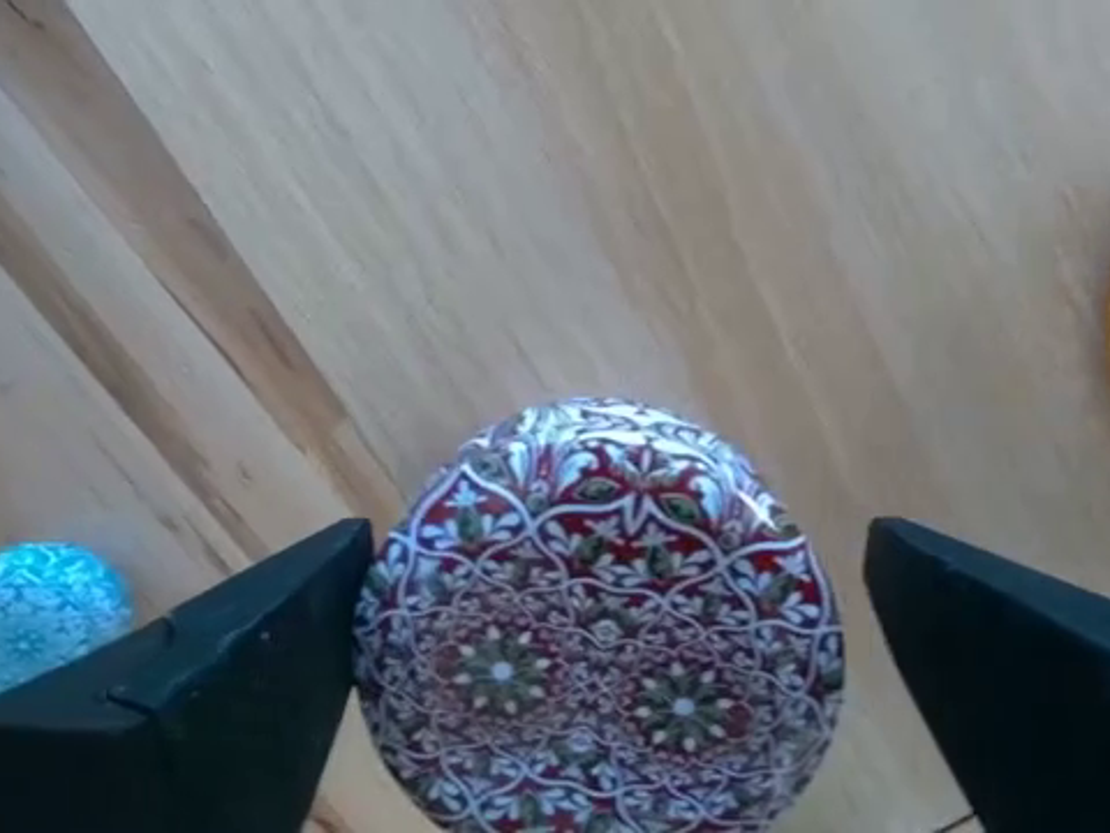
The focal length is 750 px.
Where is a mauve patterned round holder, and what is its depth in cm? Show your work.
Location: (600, 635)
Edges: (357, 614), (835, 614)
Apparent span = 835 - 357 = 478 px
Physical span ~ 5.8 cm
Depth = focal length * physical span / apparent span = 750 * 5.8 / 478 = 9.1 cm
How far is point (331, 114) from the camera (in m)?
0.117
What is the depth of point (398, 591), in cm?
9.1
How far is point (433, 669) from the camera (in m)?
0.091
